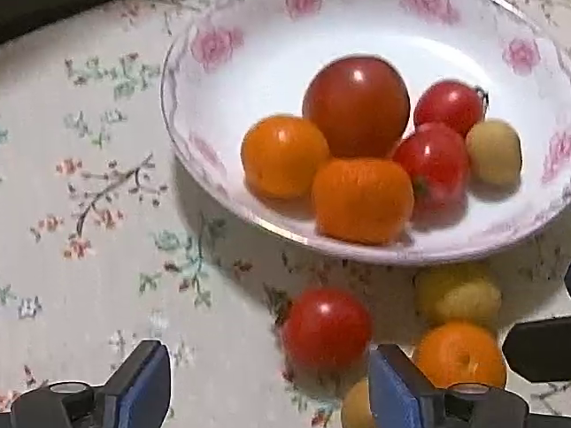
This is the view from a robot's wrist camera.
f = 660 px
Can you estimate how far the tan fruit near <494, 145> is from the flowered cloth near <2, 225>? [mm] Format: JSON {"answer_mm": 202}
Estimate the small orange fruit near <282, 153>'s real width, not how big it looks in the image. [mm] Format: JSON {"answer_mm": 32}
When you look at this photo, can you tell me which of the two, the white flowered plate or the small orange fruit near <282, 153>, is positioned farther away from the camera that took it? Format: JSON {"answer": "white flowered plate"}
